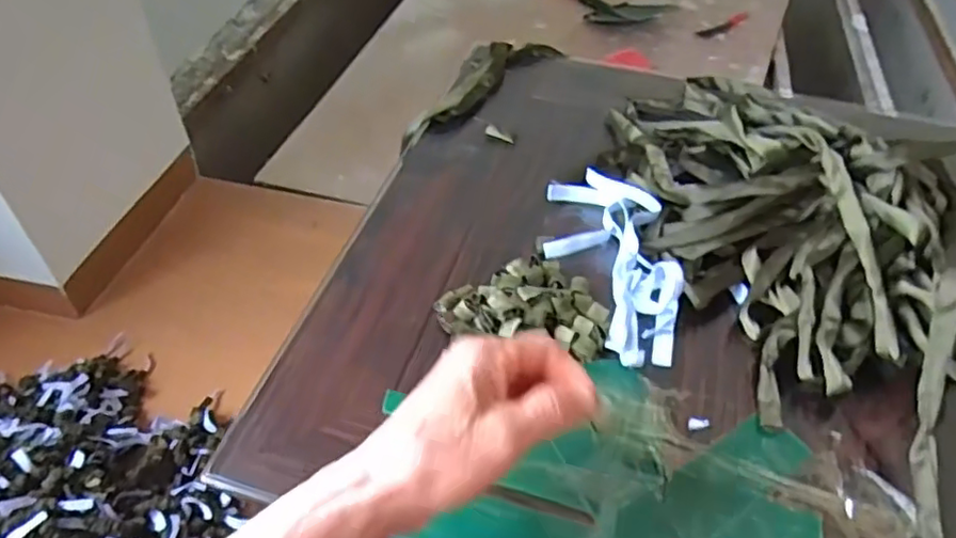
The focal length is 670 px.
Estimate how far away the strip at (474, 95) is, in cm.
70.6
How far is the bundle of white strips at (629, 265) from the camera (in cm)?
51.7
